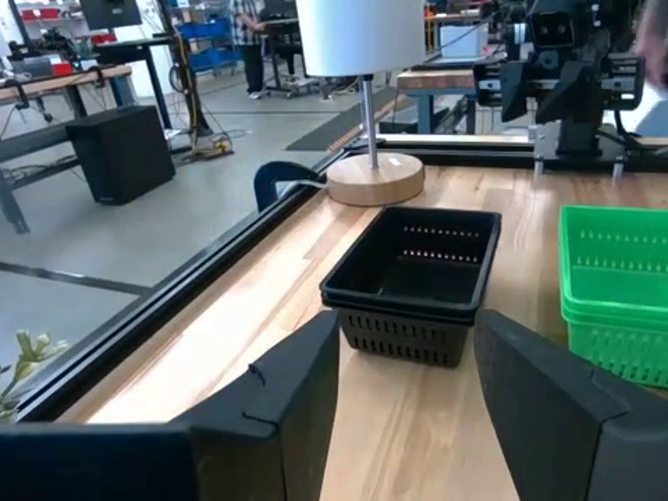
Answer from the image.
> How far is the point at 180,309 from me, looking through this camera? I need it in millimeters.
Its depth is about 431 millimeters.
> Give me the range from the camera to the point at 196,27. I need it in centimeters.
The depth is 464.4 centimeters.
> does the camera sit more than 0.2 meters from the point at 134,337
Yep
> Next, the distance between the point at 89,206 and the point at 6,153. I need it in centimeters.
~54.7 centimeters
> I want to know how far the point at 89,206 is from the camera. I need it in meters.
About 3.276 meters from the camera.
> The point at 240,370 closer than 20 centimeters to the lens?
Nope
